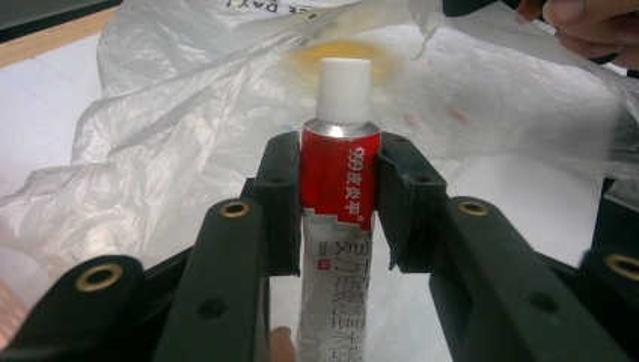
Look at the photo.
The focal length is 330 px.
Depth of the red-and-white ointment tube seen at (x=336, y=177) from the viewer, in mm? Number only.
95
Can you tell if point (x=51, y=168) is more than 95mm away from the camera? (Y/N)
Y
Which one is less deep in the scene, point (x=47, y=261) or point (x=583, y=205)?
point (x=47, y=261)
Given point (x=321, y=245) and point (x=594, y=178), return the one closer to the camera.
point (x=321, y=245)
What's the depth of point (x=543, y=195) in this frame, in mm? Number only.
235
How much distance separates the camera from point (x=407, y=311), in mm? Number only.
179
